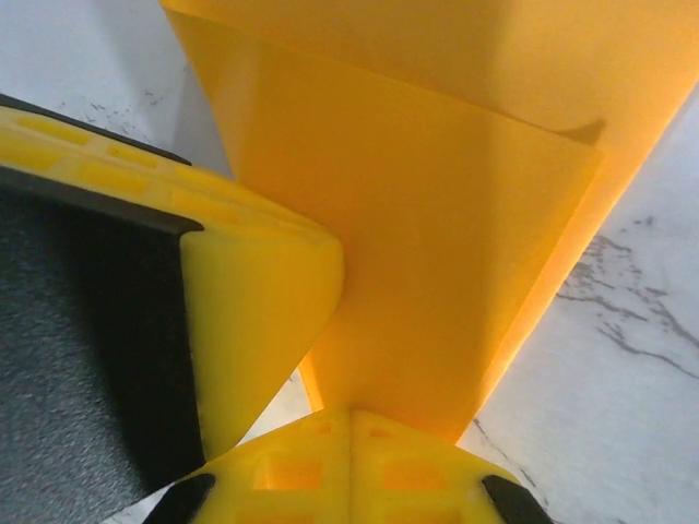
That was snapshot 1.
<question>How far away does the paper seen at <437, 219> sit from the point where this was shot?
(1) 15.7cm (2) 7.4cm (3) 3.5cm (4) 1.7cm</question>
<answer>2</answer>
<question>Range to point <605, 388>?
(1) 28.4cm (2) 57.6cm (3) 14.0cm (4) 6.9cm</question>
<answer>4</answer>
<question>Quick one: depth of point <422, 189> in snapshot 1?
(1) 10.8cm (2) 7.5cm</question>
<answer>2</answer>
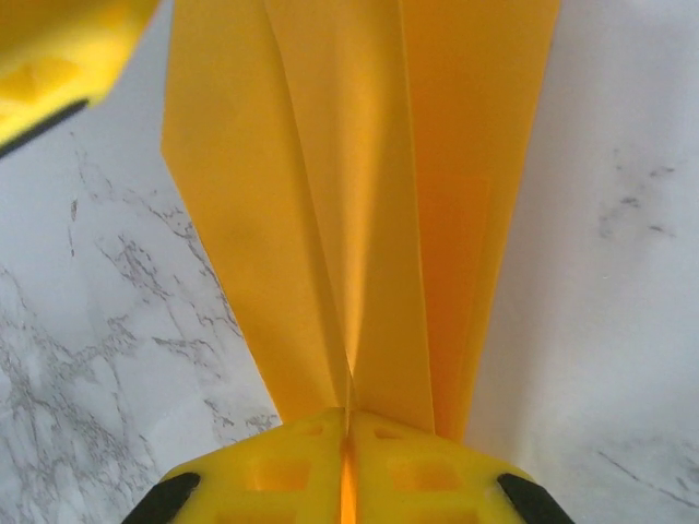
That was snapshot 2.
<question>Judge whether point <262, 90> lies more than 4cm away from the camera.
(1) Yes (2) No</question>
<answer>1</answer>
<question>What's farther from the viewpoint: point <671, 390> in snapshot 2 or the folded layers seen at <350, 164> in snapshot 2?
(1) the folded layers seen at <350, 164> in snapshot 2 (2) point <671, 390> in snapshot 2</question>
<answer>1</answer>
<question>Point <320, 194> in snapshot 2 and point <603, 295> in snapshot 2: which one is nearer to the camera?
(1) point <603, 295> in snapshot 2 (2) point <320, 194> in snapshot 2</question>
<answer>1</answer>
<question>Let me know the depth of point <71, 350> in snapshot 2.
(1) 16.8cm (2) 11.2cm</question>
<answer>1</answer>
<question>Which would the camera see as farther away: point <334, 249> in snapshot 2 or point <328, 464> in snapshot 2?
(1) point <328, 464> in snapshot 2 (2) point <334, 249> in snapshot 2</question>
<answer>2</answer>
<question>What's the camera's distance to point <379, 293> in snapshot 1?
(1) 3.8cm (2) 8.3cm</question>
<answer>2</answer>
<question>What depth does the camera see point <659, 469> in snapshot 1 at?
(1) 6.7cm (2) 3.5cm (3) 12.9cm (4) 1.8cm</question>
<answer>1</answer>
